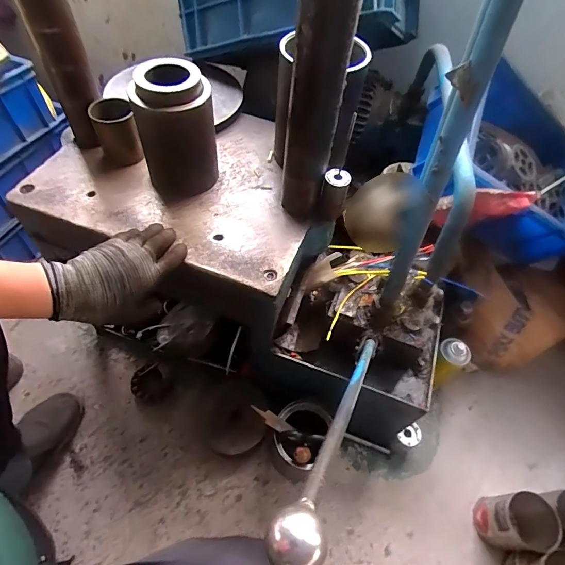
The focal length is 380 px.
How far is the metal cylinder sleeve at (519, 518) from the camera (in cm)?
70.8
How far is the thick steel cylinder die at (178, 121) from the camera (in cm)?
57.4
